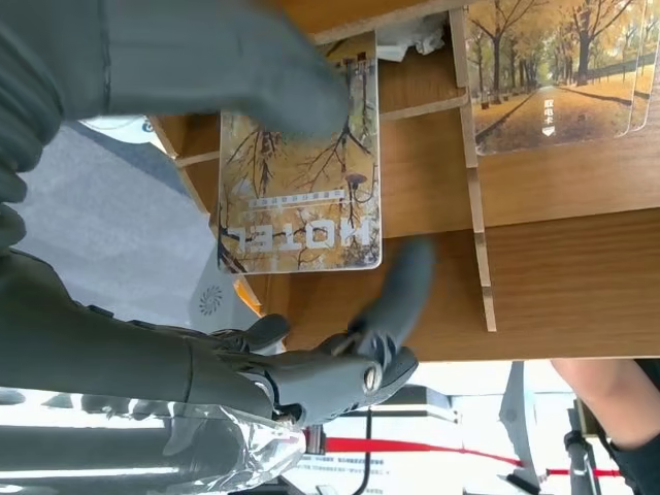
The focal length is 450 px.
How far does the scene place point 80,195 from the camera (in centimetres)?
187.0

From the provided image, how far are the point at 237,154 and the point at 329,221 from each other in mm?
43

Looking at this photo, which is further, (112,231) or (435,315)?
(112,231)

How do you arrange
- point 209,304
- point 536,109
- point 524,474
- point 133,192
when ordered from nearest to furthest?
1. point 536,109
2. point 209,304
3. point 133,192
4. point 524,474

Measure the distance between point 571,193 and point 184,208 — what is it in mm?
1882

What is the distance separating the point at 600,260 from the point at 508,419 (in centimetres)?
346.1

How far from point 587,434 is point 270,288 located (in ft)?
6.561

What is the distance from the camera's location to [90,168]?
169.2cm

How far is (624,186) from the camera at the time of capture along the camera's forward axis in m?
0.197

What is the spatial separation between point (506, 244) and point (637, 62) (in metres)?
0.091

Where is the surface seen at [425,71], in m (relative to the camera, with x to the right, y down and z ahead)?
(0.029, -0.054, 0.136)

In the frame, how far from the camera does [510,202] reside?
0.215m

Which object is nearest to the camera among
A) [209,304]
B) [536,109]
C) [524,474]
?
[536,109]

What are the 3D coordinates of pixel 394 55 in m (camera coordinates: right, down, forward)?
(0.020, -0.060, 0.139)

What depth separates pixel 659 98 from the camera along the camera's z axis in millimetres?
168

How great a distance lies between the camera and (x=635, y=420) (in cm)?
61.8

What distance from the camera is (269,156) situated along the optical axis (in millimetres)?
146

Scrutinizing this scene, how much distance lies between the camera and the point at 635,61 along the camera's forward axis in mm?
157

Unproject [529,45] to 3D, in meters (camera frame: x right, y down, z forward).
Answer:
(0.071, -0.071, 0.158)

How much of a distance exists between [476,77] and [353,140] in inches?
2.67

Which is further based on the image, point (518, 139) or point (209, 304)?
point (209, 304)

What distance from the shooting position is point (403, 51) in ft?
0.452

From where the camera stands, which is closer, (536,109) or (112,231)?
(536,109)
